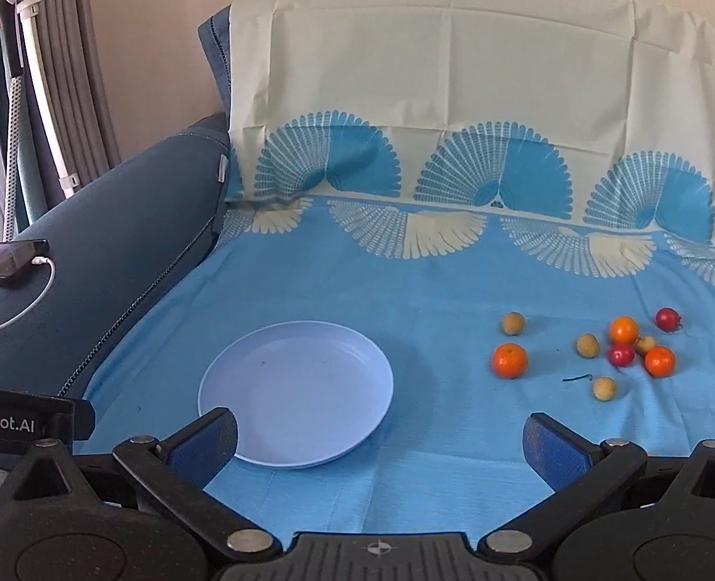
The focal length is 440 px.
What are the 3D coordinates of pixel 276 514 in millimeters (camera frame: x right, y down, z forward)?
(-71, 185, 327)

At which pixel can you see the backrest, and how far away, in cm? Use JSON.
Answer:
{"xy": [503, 93], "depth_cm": 58.9}

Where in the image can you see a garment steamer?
[4, 34]

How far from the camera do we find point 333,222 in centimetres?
72.7

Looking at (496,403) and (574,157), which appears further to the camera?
(574,157)

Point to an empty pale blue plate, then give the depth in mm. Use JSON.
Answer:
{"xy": [296, 394], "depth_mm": 435}

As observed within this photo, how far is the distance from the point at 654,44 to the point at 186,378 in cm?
79.3

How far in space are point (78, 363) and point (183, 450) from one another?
42.4 centimetres

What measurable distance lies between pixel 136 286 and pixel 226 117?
18.93 inches

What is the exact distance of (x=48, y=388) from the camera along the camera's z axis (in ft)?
1.214

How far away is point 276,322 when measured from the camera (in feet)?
1.778

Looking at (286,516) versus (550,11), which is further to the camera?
(550,11)

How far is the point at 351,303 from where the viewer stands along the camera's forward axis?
1.851 ft

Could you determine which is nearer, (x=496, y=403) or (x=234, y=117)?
(x=496, y=403)

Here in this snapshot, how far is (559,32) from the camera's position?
1.683 ft

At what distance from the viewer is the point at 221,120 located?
82.4 cm

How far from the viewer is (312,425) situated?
40.0cm

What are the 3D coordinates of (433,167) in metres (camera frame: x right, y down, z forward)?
(0.120, -0.199, 0.680)

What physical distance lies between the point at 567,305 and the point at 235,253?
0.504 metres

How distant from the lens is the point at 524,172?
0.640 meters
